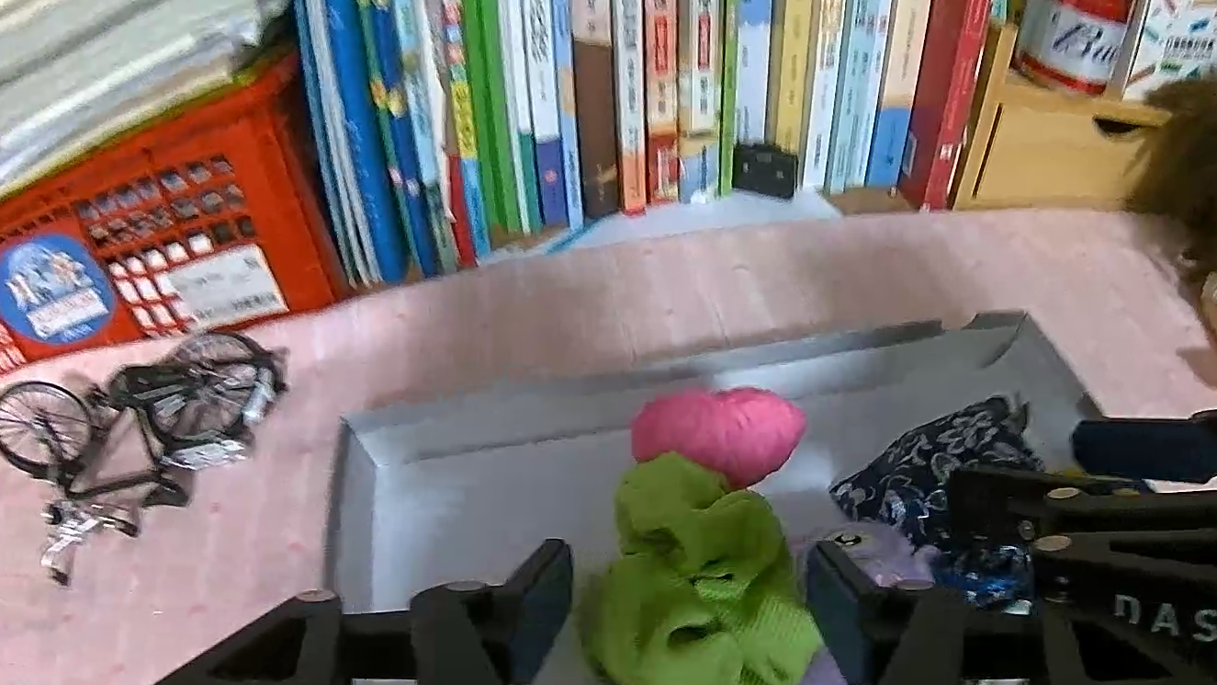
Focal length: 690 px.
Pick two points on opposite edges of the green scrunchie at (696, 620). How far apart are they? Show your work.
True span ≈ 5.7 cm
Edge pixels: (581, 637), (790, 562)
Span in the image = √((790 − 581)² + (637 − 562)²) = 222 px
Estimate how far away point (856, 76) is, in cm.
37.3
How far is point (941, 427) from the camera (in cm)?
24.0
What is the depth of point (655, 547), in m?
0.166
